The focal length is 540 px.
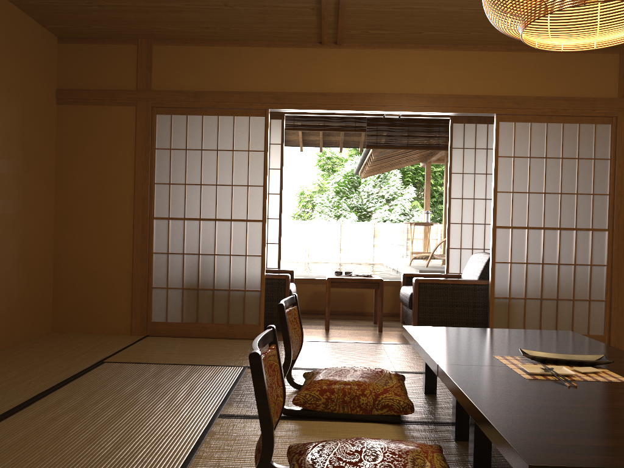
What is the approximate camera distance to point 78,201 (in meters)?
4.58

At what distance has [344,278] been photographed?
509 centimetres

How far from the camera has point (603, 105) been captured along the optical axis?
445 cm

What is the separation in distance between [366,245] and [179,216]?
5245 mm

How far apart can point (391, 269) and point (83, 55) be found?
21.4ft

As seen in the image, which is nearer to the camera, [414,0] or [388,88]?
[414,0]

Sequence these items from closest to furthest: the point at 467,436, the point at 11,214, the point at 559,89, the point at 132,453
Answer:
the point at 132,453 < the point at 467,436 < the point at 11,214 < the point at 559,89

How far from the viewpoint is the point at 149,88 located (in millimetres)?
4542

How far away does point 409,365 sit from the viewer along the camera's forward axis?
3.76 m

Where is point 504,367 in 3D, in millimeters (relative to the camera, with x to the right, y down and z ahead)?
(785, 502, 2206)

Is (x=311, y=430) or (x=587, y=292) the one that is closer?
(x=311, y=430)

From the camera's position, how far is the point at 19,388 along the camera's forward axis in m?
2.96

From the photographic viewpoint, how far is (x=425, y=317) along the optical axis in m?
4.87

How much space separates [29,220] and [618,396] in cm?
407

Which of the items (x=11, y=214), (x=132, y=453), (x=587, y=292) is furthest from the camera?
(x=587, y=292)

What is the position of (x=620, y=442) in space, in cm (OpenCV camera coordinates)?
(80, 51, 140)

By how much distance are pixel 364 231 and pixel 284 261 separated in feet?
6.50

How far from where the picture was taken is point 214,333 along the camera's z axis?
15.0 feet

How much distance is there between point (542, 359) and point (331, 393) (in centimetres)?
95

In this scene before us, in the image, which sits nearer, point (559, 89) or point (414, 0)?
point (414, 0)

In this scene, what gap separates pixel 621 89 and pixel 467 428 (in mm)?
3504

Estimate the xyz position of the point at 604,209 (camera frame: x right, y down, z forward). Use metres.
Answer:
(4.20, -0.50, 7.77)

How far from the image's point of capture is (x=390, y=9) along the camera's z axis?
3830 millimetres
